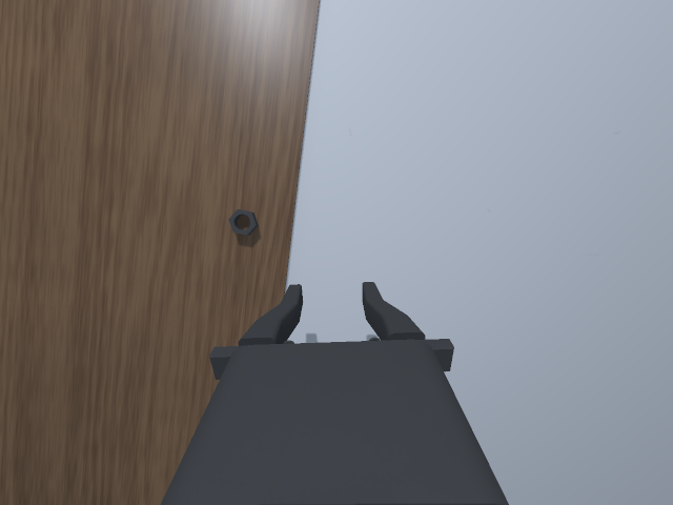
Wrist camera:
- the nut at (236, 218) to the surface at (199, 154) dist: 5 centimeters
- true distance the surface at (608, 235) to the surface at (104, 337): 39 centimeters
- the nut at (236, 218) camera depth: 18 centimeters
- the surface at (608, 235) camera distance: 22 centimeters
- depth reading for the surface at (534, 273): 21 centimeters
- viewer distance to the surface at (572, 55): 20 centimeters
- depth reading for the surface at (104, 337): 19 centimeters
